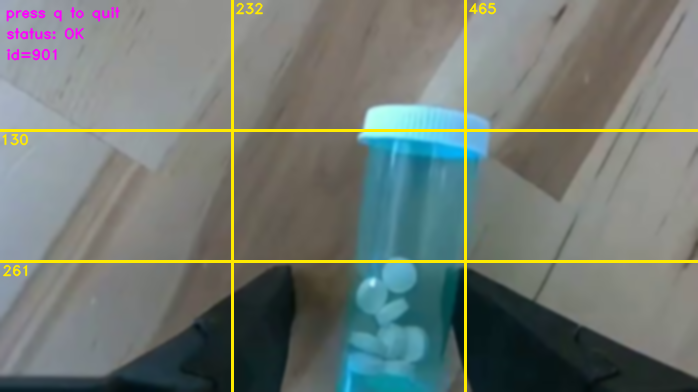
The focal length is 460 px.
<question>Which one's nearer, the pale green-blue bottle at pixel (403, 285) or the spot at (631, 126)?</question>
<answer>the pale green-blue bottle at pixel (403, 285)</answer>
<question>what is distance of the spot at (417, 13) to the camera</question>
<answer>11.3 centimetres</answer>
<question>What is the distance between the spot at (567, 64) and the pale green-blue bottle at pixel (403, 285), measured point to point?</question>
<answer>7.1 centimetres</answer>
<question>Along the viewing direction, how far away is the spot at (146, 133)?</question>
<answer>10.7 centimetres</answer>
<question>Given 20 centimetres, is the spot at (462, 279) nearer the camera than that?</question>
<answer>yes</answer>
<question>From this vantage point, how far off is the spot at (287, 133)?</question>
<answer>11.0 centimetres</answer>
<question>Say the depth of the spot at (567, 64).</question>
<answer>11.7 centimetres</answer>
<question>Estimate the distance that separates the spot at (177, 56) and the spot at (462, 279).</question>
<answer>8.4 centimetres</answer>
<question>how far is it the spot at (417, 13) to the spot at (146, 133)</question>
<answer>7.2 centimetres</answer>
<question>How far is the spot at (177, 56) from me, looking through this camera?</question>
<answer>10.8 centimetres</answer>
